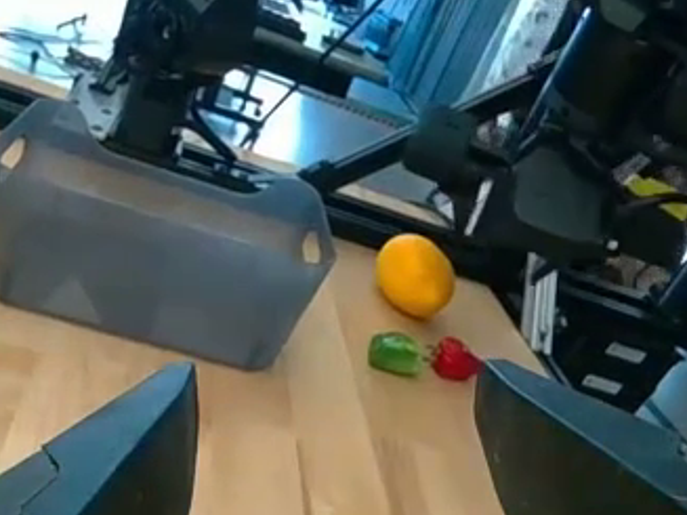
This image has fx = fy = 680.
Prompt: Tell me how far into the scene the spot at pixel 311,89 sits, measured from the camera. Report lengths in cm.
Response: Roughly 118.0 cm.

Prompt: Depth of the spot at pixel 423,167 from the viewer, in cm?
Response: Roughly 46.8 cm.

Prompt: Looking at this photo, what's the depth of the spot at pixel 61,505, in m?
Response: Roughly 0.058 m.

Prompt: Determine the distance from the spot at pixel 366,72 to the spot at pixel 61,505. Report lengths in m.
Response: Roughly 1.187 m.

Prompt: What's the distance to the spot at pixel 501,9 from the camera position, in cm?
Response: Roughly 403.4 cm.

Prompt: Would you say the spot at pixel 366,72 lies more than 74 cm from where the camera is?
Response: Yes.

